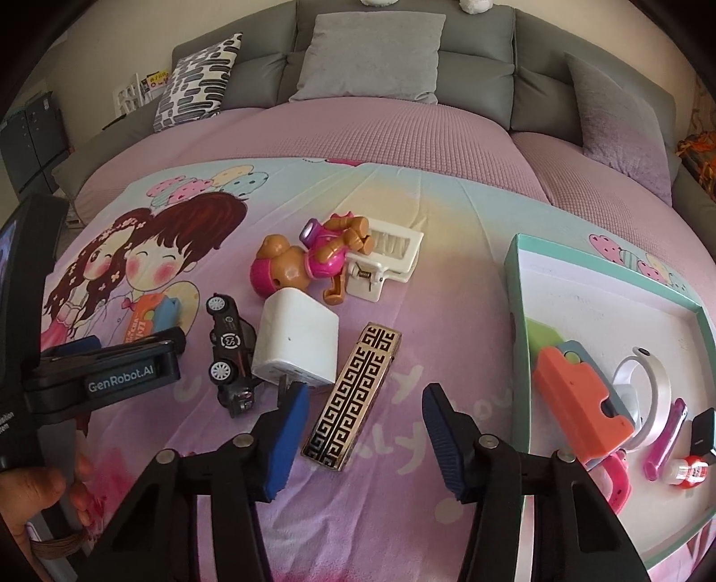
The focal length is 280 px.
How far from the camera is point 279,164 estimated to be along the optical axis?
30.0 centimetres

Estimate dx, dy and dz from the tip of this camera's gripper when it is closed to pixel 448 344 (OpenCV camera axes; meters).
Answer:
(0.049, -0.020, 0.027)

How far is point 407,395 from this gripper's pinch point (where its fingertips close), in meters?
0.03

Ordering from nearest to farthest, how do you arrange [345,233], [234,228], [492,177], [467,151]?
[345,233] < [234,228] < [492,177] < [467,151]

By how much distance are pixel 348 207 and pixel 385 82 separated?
576mm

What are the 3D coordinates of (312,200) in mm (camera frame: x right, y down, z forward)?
(-47, -109, 240)

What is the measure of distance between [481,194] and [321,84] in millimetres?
612

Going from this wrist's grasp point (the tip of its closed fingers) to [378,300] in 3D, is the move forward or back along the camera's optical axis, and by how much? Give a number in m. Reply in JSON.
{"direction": "forward", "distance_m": 0.047}

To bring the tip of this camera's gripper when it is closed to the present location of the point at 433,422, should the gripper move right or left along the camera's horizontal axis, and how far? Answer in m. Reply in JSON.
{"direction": "right", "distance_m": 0.026}

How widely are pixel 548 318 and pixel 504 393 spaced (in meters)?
0.07

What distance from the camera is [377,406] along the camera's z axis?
0.14m

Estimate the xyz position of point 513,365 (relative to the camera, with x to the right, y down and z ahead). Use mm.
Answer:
(87, 28, 141)

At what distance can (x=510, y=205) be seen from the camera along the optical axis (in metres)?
0.24

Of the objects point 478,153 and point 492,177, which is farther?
point 478,153

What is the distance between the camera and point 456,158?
33.3cm

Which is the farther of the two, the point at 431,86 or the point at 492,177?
the point at 431,86

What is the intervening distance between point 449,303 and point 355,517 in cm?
13.7

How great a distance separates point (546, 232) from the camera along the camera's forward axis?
21.9cm

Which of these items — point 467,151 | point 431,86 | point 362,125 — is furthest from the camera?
point 431,86

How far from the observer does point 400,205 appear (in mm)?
233

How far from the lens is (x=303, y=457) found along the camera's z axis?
0.12 m

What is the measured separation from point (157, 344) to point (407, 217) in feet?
0.67

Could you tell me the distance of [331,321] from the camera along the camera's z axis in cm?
14.9

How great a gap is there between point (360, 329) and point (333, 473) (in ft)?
0.27

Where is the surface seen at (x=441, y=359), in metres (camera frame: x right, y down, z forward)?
(0.044, 0.025, 0.151)

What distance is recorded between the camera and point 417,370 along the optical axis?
0.15 m
